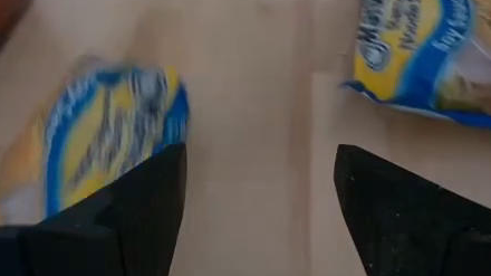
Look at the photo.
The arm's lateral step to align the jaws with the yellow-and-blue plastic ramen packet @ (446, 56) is 11.9 centimeters to the right.
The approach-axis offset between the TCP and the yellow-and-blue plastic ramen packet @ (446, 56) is 11.7 centimeters.
